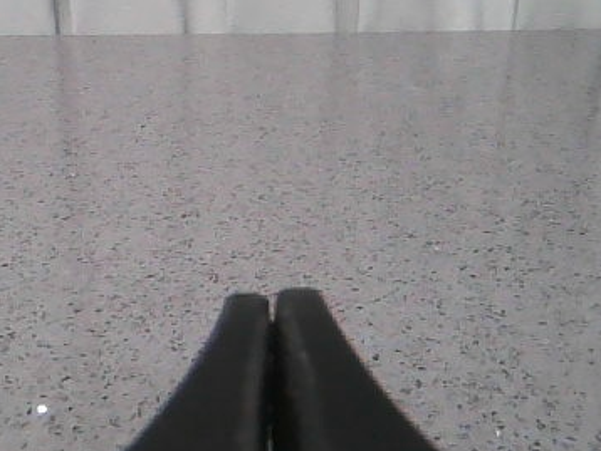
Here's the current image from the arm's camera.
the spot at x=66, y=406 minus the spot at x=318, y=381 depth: 7.8 inches
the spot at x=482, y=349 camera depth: 12.7 inches
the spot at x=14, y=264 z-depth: 14.7 inches
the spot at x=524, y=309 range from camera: 13.7 inches
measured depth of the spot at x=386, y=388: 11.9 inches
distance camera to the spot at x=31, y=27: 28.5 inches
